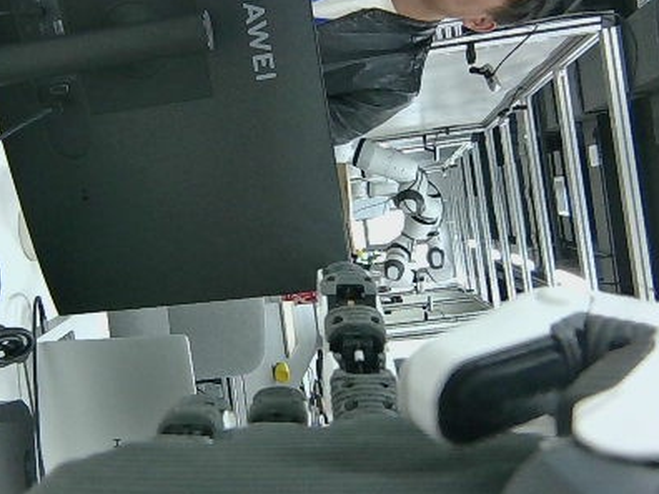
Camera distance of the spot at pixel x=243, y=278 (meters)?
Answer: 0.741
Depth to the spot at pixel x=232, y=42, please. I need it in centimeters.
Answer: 66.5
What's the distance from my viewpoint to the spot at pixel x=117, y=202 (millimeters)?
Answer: 731
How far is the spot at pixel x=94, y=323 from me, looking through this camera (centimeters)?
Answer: 115.1
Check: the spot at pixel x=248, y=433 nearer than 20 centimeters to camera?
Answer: yes
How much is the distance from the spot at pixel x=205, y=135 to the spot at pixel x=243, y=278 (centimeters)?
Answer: 14.3
